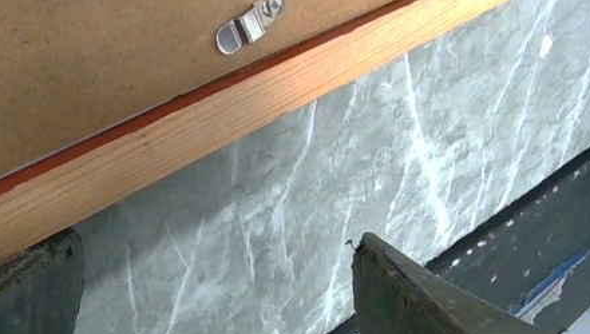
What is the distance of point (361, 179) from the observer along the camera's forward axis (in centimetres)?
21.5

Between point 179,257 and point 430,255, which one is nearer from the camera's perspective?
point 179,257

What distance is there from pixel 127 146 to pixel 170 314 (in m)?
0.07

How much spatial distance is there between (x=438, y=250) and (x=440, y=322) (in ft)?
0.59

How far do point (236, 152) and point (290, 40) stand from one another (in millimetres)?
38

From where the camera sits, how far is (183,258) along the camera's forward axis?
172 mm

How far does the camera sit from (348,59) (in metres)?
0.16

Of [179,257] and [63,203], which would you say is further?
[179,257]

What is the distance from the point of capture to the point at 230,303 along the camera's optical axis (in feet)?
0.62

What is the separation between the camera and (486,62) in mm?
243

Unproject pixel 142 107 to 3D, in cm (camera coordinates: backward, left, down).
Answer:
(-13.7, 3.7, -1.4)

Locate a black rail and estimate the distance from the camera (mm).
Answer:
[531,237], 315 mm

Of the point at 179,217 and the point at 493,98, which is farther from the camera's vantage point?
the point at 493,98

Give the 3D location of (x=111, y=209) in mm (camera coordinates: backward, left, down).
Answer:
(-151, 49, 11)

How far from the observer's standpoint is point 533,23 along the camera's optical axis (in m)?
0.26

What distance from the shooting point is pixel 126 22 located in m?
0.13

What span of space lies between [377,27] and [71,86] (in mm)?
89

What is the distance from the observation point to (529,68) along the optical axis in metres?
0.27
